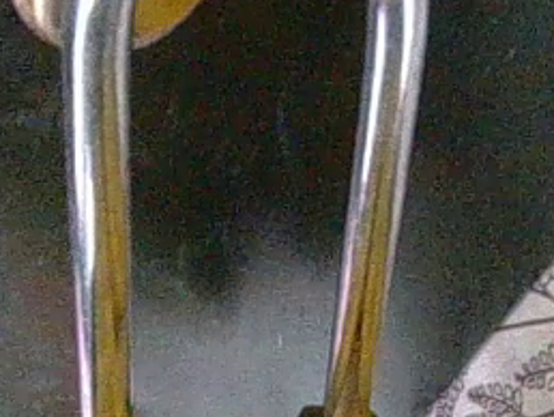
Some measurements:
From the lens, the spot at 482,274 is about one hundred one millimetres away.
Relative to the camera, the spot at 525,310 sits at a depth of one hundred two millimetres.
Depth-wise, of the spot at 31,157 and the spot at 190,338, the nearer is the spot at 31,157.
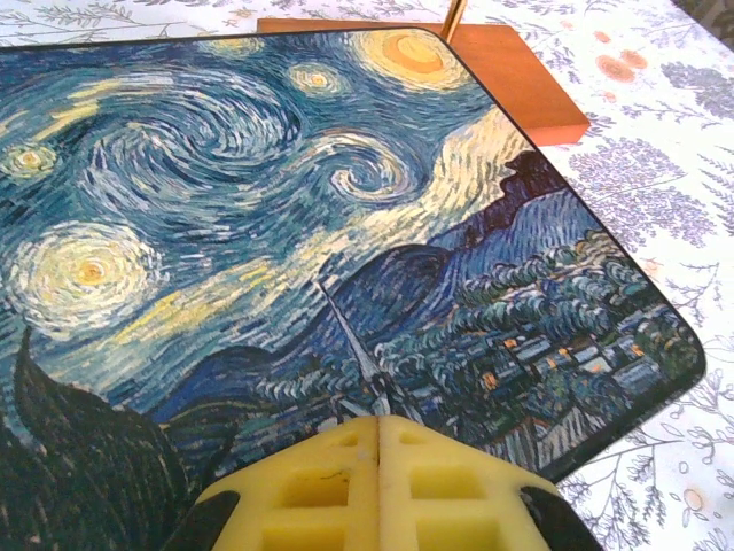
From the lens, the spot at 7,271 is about one hundred millimetres away.
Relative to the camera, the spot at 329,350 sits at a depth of one hundred eight millimetres.
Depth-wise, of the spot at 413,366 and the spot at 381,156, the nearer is the spot at 413,366.
